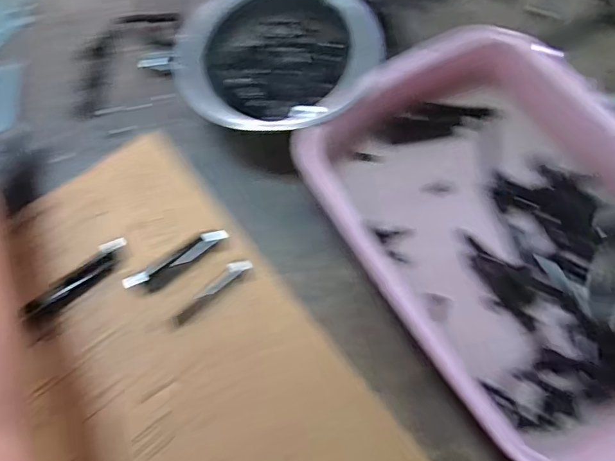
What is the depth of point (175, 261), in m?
0.40
